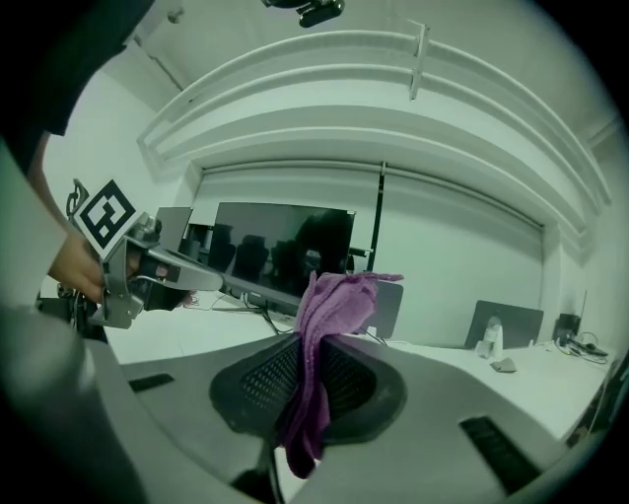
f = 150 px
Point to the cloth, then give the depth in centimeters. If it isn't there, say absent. [329, 297], 10.9 cm
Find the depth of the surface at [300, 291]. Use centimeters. I'd say 49.2 cm.
